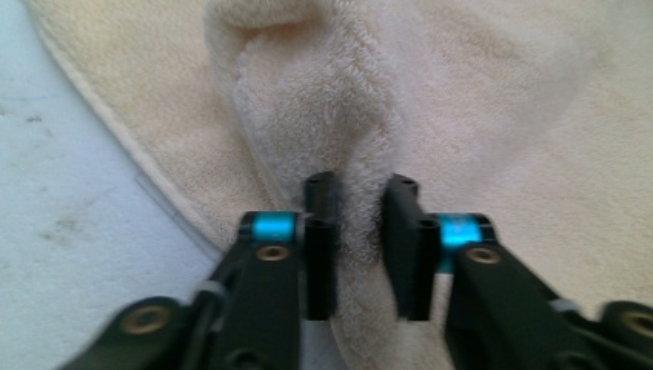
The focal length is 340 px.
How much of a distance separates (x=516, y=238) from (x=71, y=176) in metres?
0.174

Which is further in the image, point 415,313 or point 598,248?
point 598,248

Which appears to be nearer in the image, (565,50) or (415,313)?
(415,313)

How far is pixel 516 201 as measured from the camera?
0.137 metres

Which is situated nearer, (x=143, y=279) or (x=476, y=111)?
(x=143, y=279)

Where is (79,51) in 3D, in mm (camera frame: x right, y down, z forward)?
(-116, -63, 156)

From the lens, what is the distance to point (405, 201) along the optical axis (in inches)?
3.43

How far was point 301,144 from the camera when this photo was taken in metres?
0.108

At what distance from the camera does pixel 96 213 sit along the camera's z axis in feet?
0.401

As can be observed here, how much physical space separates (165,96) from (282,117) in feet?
0.238

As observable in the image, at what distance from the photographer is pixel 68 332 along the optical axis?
0.105m

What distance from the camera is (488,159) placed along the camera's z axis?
0.145 m

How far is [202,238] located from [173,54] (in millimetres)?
94

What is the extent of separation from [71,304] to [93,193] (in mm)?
40

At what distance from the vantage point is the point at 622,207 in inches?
5.49

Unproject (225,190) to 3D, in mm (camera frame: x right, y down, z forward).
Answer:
(-39, 2, 129)

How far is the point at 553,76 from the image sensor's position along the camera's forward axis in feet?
0.559
